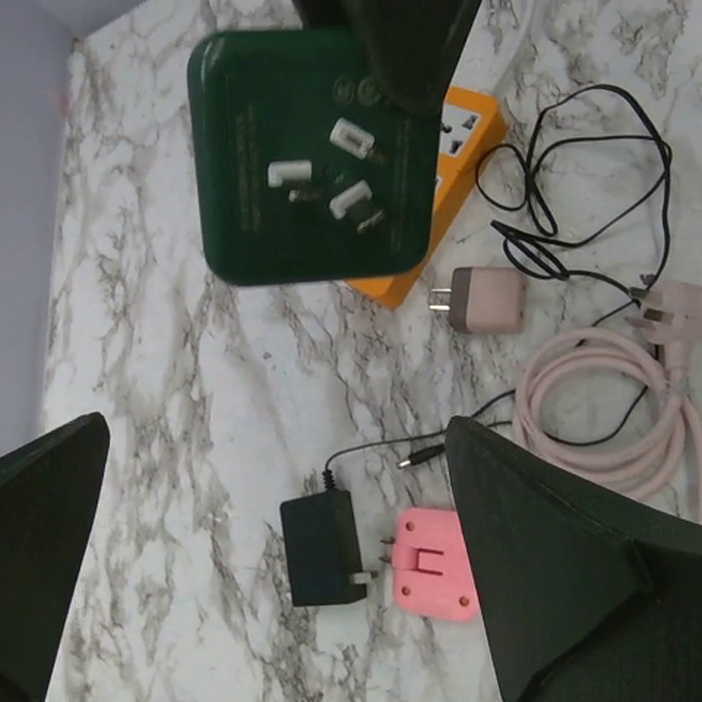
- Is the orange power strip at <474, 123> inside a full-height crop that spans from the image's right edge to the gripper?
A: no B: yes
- B
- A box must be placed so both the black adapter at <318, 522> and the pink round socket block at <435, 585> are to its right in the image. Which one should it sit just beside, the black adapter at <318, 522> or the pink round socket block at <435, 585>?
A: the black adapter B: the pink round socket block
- A
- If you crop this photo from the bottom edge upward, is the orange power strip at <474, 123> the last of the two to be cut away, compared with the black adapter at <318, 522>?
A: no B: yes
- B
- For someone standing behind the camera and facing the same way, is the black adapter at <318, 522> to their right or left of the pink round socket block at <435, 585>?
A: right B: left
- B
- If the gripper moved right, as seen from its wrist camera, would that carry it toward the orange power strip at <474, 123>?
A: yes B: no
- A
